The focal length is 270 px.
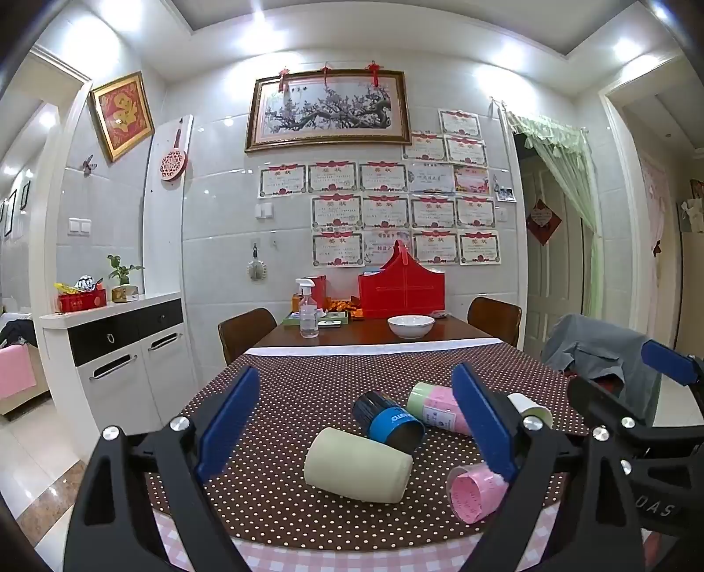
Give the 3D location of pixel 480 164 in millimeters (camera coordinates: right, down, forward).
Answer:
(779, -801, 1397)

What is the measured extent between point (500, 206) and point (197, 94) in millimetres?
2181

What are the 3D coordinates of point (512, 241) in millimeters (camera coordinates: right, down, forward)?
(983, -329, 1456)

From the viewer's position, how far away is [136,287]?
1.030 metres

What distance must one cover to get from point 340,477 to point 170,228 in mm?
1702

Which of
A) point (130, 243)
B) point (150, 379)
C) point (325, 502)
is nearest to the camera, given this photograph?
point (325, 502)

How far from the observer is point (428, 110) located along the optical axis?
4.431 feet

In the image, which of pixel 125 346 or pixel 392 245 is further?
pixel 392 245

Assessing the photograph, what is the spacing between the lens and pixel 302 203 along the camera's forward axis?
1406 mm

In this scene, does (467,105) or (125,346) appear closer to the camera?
(125,346)

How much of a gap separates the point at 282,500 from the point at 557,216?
261.2 cm

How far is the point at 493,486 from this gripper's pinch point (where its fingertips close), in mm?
208

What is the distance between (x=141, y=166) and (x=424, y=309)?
79.46 inches

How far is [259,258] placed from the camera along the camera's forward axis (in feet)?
4.700

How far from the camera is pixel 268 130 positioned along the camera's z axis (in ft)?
4.387

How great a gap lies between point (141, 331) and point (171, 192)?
890mm

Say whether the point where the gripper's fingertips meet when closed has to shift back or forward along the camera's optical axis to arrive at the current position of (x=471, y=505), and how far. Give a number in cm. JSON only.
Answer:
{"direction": "forward", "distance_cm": 6.9}

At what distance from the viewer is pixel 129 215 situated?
1.231m

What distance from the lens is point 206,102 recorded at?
1289 millimetres

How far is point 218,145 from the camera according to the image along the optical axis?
4.397 feet

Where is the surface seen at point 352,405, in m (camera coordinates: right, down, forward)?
(-0.002, 0.208, 0.483)

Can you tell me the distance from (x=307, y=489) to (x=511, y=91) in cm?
239.9

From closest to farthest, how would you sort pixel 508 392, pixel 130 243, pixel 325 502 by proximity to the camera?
pixel 325 502 → pixel 508 392 → pixel 130 243

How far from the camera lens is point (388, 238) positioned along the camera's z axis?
56.64 inches

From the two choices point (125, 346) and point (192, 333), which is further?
point (192, 333)

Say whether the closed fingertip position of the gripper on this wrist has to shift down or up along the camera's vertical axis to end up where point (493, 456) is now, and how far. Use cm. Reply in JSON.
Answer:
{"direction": "down", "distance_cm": 2.0}

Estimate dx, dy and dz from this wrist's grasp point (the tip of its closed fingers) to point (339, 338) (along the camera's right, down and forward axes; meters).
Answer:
(-0.050, 0.119, 0.818)
